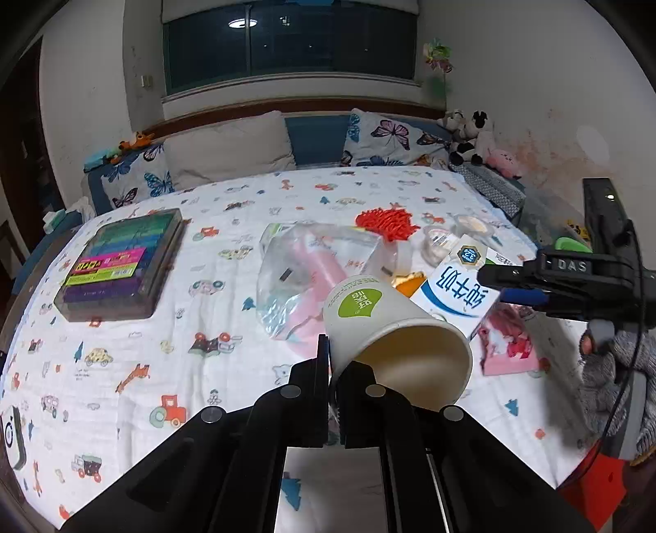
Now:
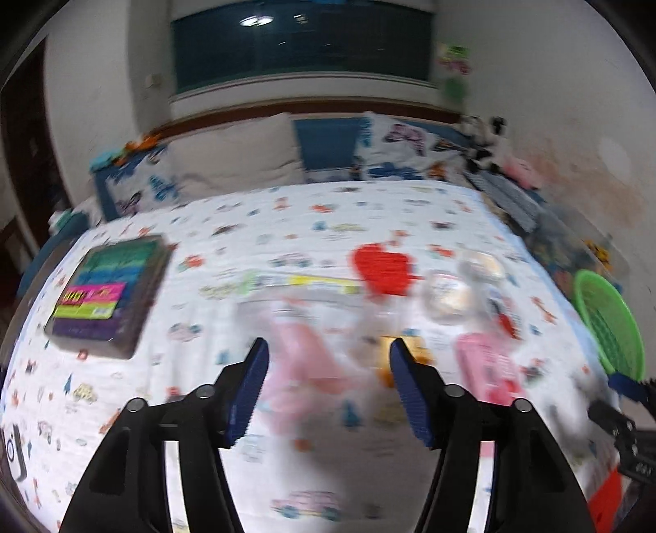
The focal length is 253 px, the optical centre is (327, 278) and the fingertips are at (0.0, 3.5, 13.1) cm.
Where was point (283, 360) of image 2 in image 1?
[313, 287]
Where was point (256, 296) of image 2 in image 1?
[287, 235]
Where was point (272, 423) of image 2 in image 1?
[302, 351]
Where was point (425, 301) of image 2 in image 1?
[424, 251]
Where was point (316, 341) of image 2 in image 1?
[341, 269]
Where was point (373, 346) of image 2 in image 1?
[389, 276]
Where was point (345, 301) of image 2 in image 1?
[362, 238]
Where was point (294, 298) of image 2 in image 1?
[320, 235]
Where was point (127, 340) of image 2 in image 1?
[147, 299]
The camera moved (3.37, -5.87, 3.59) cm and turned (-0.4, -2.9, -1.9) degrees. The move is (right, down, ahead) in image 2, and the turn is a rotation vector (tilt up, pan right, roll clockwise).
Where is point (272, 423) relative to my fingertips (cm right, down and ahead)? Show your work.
In image 1: (302, 351)
Lens distortion: too large to triangulate
Estimated depth ≈ 18.9 cm
Right of the camera ≈ -4.7 cm
Down from the camera ≈ 12.4 cm
Offset = (right, down, depth) − fingertips = (-4.7, 12.4, 18.9) − (0.0, 3.5, 13.1) = (-4.7, 8.9, 5.8) cm
Is that point where the fingertips would close? no
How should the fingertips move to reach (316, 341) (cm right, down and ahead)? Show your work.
In image 1: (341, 269)
Lens distortion: small
Without the rotation = (341, 269) rotated by (0.4, 2.9, 1.9) degrees = (354, 268)
Parallax in y = 268 − 341 = -73 px
Pixels from centre = 268 − 278 = -10 px
Depth = (focal length × move down − pixels from centre × move ahead) ÷ parallax = (253 × (-5.87) − (-10) × 3.59) ÷ (-73) = (-1485.11 − (-35.9)) ÷ (-73) = -1449.21 ÷ (-73) = 19.9 cm
Right of the camera = (x − centre x) × depth ÷ focal length = (316 − 327) × 19.9 ÷ 253 = -0.9 cm
Down from the camera = (y − centre y) × depth ÷ focal length = (341 − 278) × 19.9 ÷ 253 = 5.0 cm
Offset = (right, down, depth) − fingertips = (-0.9, 5.0, 19.9) − (0.0, 3.5, 13.1) = (-0.9, 1.5, 6.8) cm
Is that point where the fingertips would close? no
